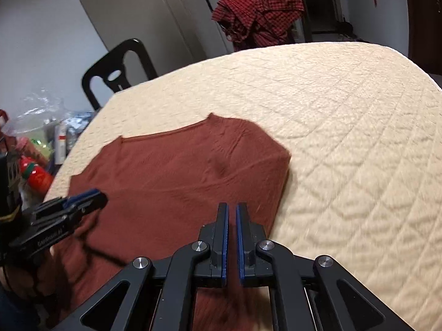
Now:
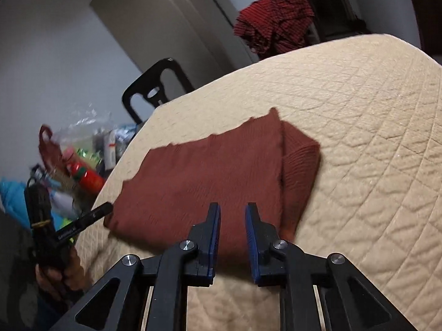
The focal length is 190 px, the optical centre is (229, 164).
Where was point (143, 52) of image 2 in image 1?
[111, 29]
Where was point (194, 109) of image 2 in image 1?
[147, 105]
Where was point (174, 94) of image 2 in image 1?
[136, 79]
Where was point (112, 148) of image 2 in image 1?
[62, 140]
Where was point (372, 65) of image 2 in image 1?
[375, 83]
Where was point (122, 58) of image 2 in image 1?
[90, 35]
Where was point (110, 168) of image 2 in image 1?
[59, 164]
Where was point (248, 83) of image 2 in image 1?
[214, 79]
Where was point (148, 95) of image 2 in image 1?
[109, 79]
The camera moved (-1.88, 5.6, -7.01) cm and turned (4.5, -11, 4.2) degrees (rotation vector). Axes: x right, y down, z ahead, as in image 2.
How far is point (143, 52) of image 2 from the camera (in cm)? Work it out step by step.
Same point in image 1: (111, 29)
Lens distortion: too large to triangulate
Depth ≈ 103.9 cm
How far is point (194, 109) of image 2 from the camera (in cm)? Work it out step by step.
Same point in image 1: (147, 105)
Lens distortion: too large to triangulate
Depth ≈ 48.3 cm
